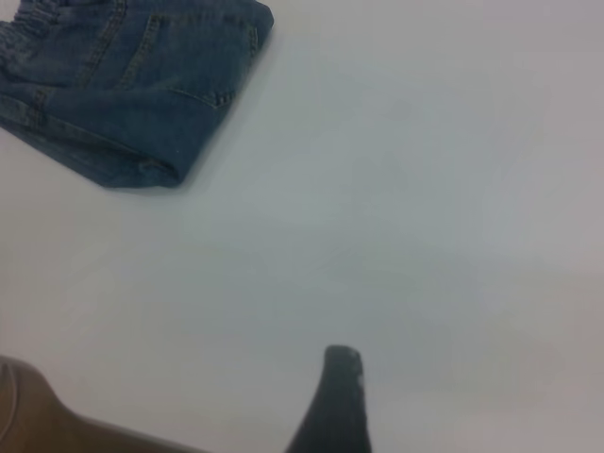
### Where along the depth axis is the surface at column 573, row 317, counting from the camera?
42.2 centimeters

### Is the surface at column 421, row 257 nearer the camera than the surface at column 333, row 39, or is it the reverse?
the surface at column 421, row 257

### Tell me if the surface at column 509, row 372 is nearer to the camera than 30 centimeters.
no

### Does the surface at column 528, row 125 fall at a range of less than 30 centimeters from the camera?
no

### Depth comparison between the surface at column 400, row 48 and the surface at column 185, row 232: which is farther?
the surface at column 400, row 48

